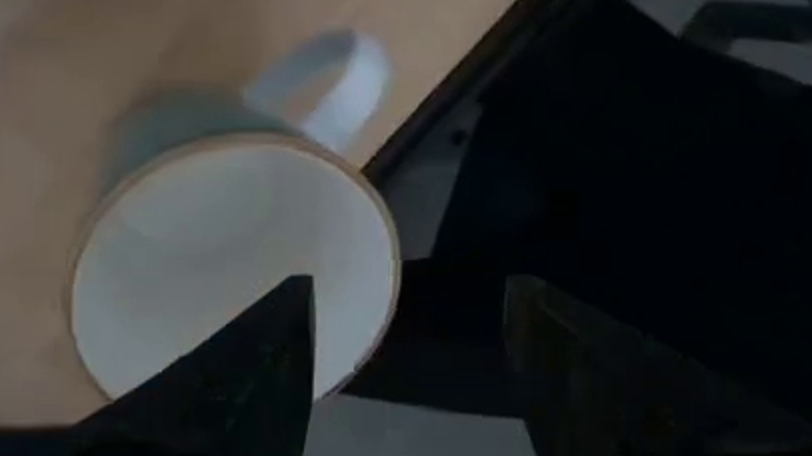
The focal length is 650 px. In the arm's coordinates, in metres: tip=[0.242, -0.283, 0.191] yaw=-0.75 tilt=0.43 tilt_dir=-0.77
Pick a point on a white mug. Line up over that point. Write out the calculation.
White mug: pixel (237, 209)
Where the gripper would land: (268, 167)
Gap right in the image ≈ -0.010 m
Gap up in the image ≈ -0.011 m
Image right, in the arm's axes = (cos(yaw), sin(yaw)) = (cos(-0.75), sin(-0.75)) = (0.732, -0.682)
Image up, in the arm's axes = (-sin(yaw), cos(yaw)) = (0.682, 0.732)
Move = gap right × image right + gap up × image up = -0.010 × (0.732, -0.682) + (-0.011) × (0.682, 0.732) = (-0.015, -0.001) m
Target = tip + move = (0.242, -0.283) + (-0.015, -0.001) = (0.227, -0.284) m
Length of the move = √((-0.015)² + (-0.001)²) = 0.015 m
Lined up before moving (within 0.02 m)? 0.015 < 0.02, so yes
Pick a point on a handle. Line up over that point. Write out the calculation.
Handle: pixel (339, 49)
Where the gripper would land: (268, 167)
Gap right in the image ≈ 0.067 m
Gap up in the image ≈ 0.016 m
Image right, in the arm's axes = (cos(yaw), sin(yaw)) = (cos(-0.75), sin(-0.75)) = (0.732, -0.682)
Image up, in the arm's axes = (-sin(yaw), cos(yaw)) = (0.682, 0.732)
Move = gap right × image right + gap up × image up = 0.067 × (0.732, -0.682) + 0.016 × (0.682, 0.732) = (0.060, -0.034) m
Target = tip + move = (0.242, -0.283) + (0.060, -0.034) = (0.302, -0.317) m
Length of the move = √(0.060² + (-0.034)²) = 0.069 m
Lined up before moving (within 0.02 m)? 0.069 ≥ 0.02, so no
